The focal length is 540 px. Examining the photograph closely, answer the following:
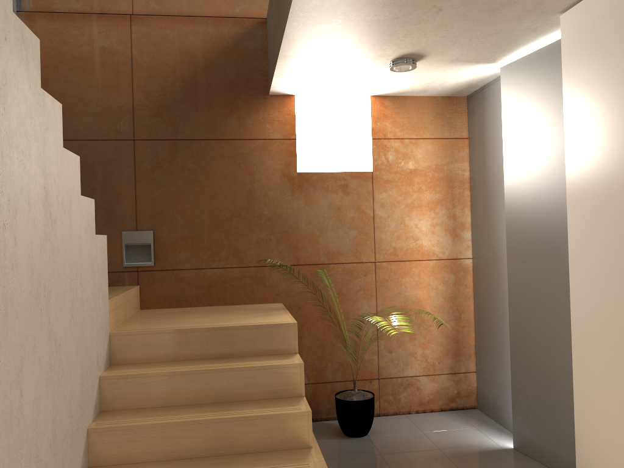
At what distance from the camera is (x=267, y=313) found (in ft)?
11.7

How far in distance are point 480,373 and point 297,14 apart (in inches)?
120

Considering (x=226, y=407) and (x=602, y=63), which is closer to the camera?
(x=602, y=63)

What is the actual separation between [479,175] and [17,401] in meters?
3.47

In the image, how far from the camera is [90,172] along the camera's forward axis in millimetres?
3950

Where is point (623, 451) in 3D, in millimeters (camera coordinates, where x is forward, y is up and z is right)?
(2405, -969, 1384)

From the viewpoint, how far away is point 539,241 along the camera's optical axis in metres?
3.25

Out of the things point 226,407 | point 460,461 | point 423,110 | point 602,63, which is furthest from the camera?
point 423,110

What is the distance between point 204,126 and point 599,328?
9.61ft

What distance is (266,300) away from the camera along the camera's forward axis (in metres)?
4.12

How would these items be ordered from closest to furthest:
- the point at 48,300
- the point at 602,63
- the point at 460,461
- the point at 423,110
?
the point at 48,300 < the point at 602,63 < the point at 460,461 < the point at 423,110

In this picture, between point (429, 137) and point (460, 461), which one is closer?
point (460, 461)

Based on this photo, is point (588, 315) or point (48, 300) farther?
point (588, 315)

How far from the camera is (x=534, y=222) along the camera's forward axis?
130 inches

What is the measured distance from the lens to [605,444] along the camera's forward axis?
2518mm

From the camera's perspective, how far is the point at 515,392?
3500mm

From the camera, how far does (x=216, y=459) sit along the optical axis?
2548 millimetres

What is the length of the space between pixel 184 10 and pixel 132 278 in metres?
2.09

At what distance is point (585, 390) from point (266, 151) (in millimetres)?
2650

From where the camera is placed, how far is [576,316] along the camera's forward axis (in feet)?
8.88

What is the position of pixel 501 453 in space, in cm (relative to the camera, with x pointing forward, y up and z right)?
(346, -141, 121)

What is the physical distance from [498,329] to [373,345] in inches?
36.9

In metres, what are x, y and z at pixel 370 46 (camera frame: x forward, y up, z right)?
(3.17, 1.10, 0.34)
